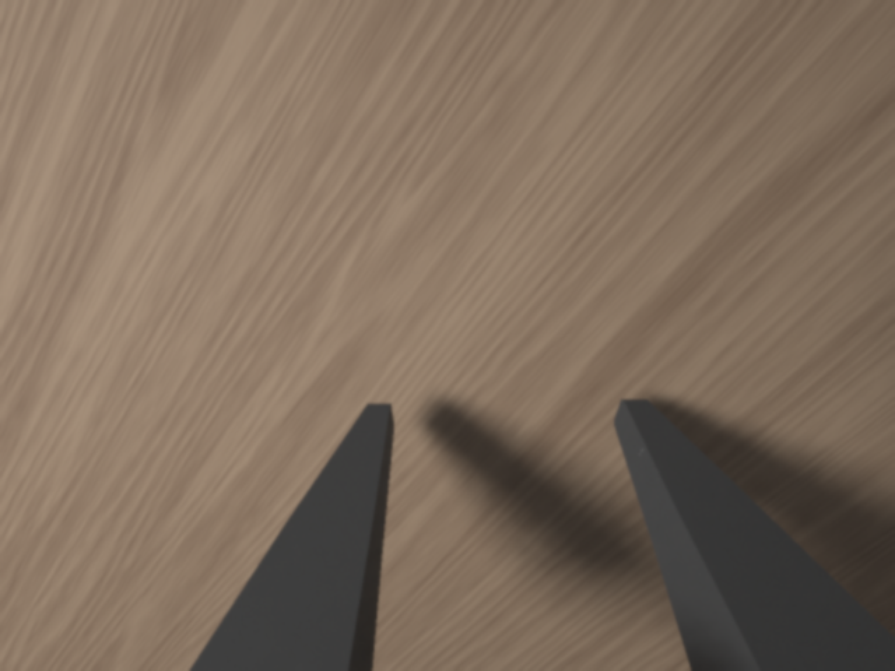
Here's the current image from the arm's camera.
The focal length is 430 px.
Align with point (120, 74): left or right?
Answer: Left
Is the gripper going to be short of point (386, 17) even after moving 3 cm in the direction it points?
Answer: Yes
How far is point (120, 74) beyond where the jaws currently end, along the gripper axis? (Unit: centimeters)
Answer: 6.8 cm
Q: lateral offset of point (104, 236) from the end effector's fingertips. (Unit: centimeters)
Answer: 13.9 cm left
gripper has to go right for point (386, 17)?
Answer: No
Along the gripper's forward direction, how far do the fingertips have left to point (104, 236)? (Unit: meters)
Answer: 0.048 m
